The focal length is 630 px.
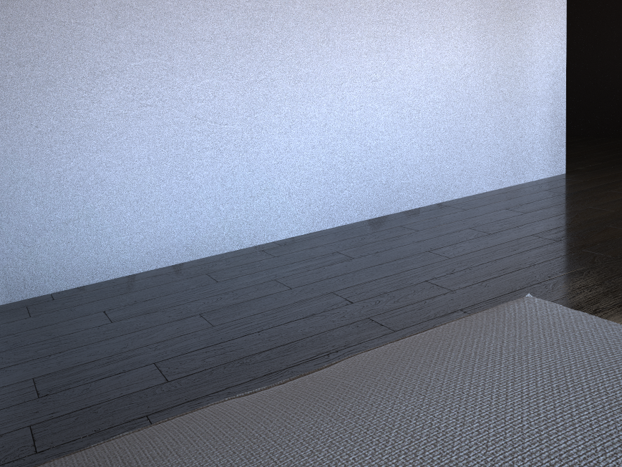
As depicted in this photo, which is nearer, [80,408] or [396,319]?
[80,408]

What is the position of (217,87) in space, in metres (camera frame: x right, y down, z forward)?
(-0.43, -0.67, 2.92)

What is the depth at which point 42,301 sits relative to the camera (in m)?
2.62

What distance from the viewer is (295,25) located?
10.0ft

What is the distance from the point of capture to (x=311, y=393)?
0.89 metres

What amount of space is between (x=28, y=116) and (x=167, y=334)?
1.12 meters

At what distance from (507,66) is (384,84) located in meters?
0.89

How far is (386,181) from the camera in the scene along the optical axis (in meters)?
3.47

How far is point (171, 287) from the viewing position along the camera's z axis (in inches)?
104

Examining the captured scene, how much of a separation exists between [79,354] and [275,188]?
4.53 ft

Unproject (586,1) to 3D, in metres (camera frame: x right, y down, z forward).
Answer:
(2.37, -1.99, 5.45)

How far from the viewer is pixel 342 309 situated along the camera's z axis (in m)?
2.21

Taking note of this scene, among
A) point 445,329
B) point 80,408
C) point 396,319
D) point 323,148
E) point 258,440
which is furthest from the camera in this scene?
point 323,148

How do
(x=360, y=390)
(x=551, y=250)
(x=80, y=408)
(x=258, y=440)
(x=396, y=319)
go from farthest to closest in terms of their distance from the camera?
(x=551, y=250), (x=396, y=319), (x=80, y=408), (x=360, y=390), (x=258, y=440)

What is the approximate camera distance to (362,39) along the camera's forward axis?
3244mm

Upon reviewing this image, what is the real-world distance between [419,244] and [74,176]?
60.2 inches

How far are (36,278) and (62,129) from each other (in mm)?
636

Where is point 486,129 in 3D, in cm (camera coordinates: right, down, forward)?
(104, -62, 376)

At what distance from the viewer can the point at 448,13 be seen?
348cm

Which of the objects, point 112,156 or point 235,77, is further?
point 235,77

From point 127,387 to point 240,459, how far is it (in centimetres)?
117

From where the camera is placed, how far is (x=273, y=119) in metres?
3.08

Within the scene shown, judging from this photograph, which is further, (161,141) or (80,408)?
(161,141)
